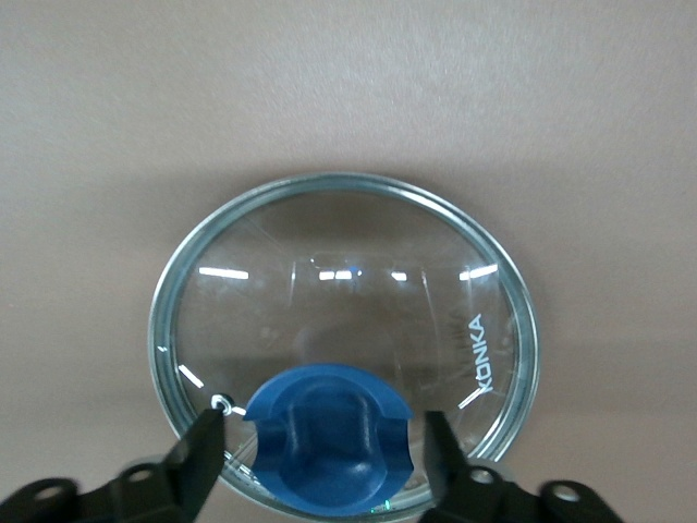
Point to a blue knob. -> 326,442
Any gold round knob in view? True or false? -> False.
